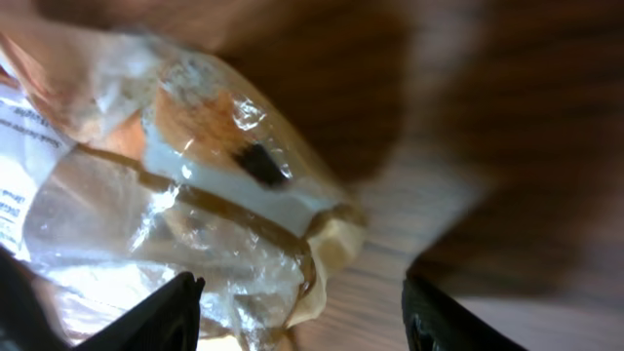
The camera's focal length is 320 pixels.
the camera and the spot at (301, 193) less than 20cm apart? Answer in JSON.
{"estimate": true}
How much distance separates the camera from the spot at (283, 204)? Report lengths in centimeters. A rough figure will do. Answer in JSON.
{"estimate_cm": 10}
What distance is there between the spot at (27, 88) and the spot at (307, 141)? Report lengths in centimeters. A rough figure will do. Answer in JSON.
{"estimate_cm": 13}
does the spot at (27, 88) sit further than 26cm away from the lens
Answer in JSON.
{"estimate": false}
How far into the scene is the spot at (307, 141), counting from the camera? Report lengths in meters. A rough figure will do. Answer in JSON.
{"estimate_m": 0.09}
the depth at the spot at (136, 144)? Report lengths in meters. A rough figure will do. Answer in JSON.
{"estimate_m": 0.12}
